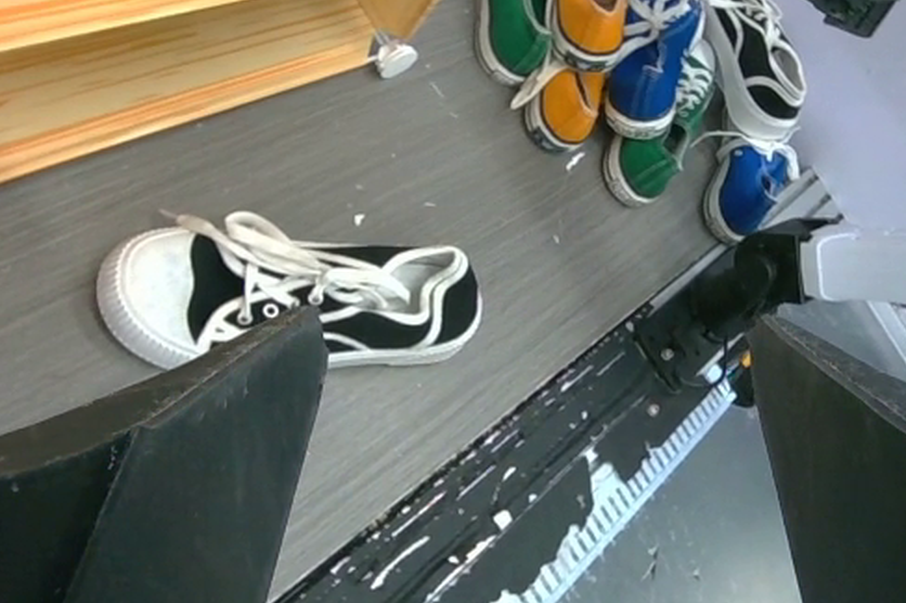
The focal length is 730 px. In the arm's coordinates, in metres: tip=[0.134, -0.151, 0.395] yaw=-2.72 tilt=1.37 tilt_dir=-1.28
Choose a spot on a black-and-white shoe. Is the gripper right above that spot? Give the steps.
Black-and-white shoe: at (181, 290)
Going straight down, the gripper lands at: (208, 493)
Offset right in the image ~ -0.043 m
Offset up in the image ~ 0.111 m
Image right, in the arm's axes = (cos(yaw), sin(yaw)) = (cos(-2.72), sin(-2.72)) = (-0.912, -0.409)
Image up, in the arm's axes = (-sin(yaw), cos(yaw)) = (0.409, -0.912)
Move = offset right * image right + offset up * image up = -0.043 * (-0.912, -0.409) + 0.111 * (0.409, -0.912) = (0.085, -0.084) m
Goal = tip + move = (0.134, -0.151) + (0.085, -0.084) = (0.219, -0.235) m
Distance to move = sqrt(0.085**2 + (-0.084)**2) = 0.120 m
Lined up (within 0.02 m)? 0.120 >= 0.02, so no
